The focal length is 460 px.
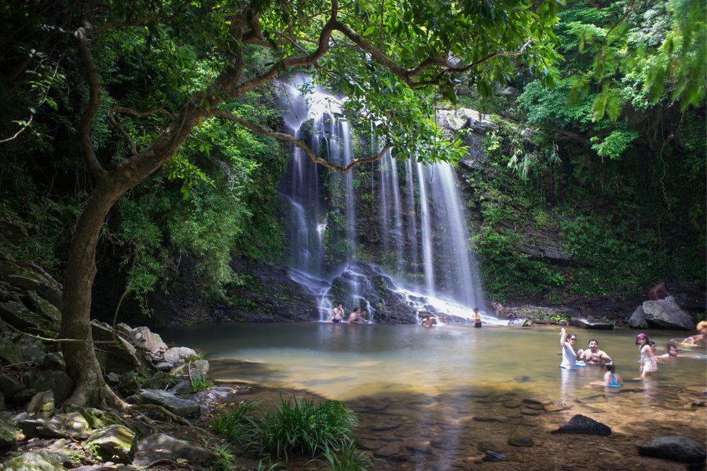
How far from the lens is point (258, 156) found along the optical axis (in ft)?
49.4

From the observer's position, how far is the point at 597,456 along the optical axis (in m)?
4.32

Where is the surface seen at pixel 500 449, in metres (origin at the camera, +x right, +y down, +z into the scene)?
(1.44, 2.09, 4.49)

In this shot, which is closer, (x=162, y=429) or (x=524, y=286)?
(x=162, y=429)

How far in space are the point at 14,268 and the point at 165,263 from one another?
5250mm

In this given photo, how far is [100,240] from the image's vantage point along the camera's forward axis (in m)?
9.82

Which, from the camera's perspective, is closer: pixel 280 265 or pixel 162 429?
pixel 162 429

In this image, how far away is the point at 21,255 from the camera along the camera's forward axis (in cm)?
651

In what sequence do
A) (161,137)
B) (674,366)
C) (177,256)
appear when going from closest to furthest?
(161,137)
(674,366)
(177,256)

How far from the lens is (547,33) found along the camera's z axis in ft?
12.2

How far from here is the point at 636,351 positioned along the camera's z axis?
34.0 feet

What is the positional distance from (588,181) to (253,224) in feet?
45.3

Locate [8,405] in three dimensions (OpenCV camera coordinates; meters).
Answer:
(-2.74, 1.35, 3.65)

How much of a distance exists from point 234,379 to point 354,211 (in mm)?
11533

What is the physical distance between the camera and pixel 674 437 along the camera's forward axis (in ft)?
14.6

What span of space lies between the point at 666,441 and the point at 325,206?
565 inches

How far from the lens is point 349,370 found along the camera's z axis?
8.08m

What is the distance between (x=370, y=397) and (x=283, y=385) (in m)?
1.40

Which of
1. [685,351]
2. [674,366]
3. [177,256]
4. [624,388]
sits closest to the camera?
[624,388]

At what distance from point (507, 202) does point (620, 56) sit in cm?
1574

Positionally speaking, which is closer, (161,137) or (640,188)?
(161,137)

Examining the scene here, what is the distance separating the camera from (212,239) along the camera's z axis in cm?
1105

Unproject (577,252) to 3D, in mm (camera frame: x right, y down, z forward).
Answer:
(8800, 663, 18031)
